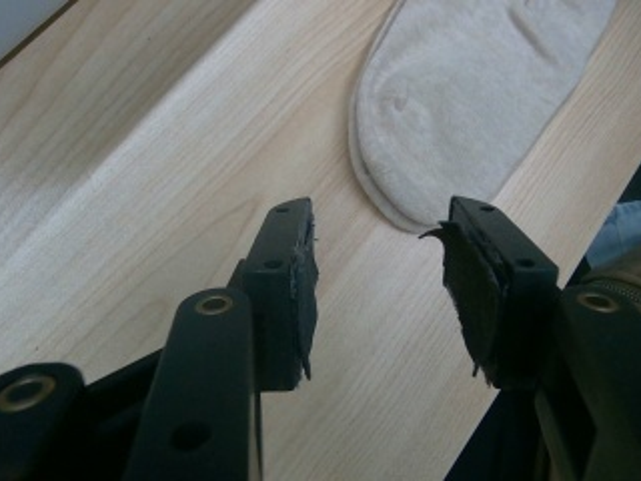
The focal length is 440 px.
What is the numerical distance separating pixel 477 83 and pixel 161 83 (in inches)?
5.13

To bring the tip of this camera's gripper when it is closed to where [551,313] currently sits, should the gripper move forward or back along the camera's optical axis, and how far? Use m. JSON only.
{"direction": "back", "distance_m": 0.038}

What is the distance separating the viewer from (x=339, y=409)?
0.538 feet

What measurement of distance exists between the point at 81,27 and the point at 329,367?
0.15 m

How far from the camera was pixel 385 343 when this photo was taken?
16.9 cm

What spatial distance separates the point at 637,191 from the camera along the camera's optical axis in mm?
282

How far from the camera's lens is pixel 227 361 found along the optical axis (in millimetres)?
63

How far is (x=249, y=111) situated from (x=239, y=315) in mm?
116

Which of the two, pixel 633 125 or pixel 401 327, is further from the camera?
pixel 633 125

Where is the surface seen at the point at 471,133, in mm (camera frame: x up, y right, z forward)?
(46, 66, 184)

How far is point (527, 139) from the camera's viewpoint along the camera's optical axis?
18.8 centimetres

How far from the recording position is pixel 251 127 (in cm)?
16.9

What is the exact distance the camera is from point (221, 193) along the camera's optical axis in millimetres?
165

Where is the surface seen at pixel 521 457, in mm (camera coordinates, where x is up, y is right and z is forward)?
(-123, 114, 236)

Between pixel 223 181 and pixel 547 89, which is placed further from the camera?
pixel 547 89

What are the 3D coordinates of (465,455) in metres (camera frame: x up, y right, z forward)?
(-0.117, 0.079, 0.231)

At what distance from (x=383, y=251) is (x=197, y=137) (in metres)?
0.08

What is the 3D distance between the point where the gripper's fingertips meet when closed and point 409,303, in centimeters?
6.5

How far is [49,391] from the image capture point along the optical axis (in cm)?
6.0

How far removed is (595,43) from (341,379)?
197 mm

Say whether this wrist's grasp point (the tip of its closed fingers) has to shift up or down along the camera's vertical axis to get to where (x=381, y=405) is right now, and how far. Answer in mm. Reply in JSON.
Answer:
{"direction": "down", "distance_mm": 56}

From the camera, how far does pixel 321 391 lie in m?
0.16

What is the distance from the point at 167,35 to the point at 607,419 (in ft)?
0.58

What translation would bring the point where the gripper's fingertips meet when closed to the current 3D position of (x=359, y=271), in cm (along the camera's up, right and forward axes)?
(-0.5, -0.2, 5.8)

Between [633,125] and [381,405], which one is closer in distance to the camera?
[381,405]
